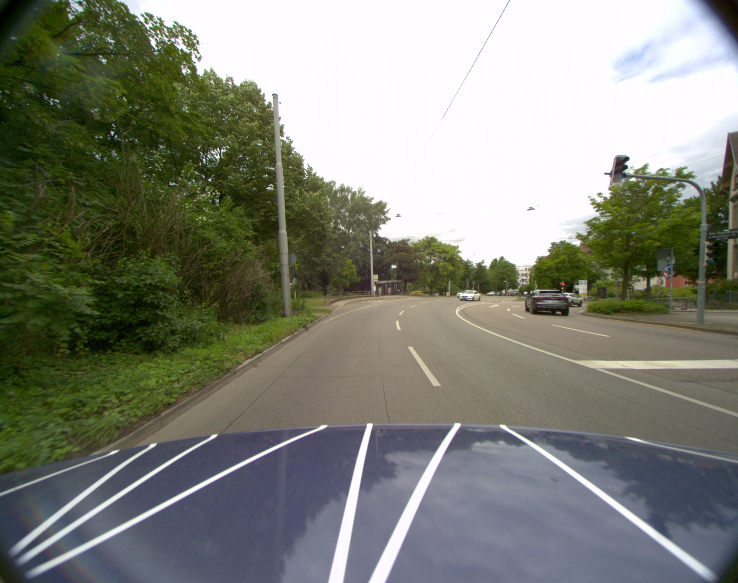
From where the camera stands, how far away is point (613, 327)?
447 inches

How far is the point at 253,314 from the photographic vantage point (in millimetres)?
9958

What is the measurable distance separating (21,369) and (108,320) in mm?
1061

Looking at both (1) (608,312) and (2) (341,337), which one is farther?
(1) (608,312)

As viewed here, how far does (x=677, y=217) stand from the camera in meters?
13.0

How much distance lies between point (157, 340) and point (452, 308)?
21.1 meters

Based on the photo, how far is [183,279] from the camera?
6262mm

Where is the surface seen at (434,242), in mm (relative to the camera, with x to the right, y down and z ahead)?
(12925, -10514, 52194)

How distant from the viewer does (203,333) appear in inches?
232

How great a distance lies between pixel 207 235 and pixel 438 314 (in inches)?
565

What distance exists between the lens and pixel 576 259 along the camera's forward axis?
5805cm

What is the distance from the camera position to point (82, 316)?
2.84 metres

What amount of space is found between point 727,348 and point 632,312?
9571 mm

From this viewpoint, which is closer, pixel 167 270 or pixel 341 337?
pixel 167 270

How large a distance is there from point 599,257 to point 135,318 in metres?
22.1

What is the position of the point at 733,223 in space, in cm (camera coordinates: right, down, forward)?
(3300, -648, 2356)

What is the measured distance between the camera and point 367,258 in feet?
170

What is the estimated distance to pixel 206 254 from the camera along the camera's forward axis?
7.41 metres

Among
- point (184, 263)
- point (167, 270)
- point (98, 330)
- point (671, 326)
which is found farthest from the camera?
point (671, 326)

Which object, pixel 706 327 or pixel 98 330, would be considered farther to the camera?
pixel 706 327

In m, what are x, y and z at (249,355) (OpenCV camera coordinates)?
(-2.80, 1.41, 5.99)

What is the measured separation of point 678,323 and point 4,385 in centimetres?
1958

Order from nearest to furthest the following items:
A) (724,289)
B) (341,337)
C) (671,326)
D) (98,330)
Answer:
(98,330)
(341,337)
(671,326)
(724,289)
